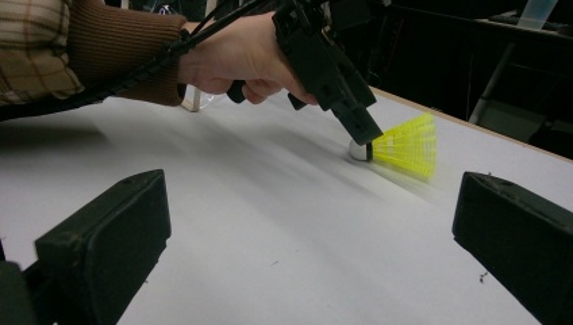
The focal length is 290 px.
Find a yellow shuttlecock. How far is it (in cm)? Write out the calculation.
Pixel: (403, 149)
Endpoints: (350, 146), (435, 146)
Span in pixels = 435 - 350 = 85 px
Actual span ≈ 7.9 cm
Distance from the camera = focal length × actual span / span in pixels = 290 × 7.9 / 85 = 27.0 cm
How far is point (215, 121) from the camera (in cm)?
34.6
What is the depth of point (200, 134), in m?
0.316
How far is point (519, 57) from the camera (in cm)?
141.3
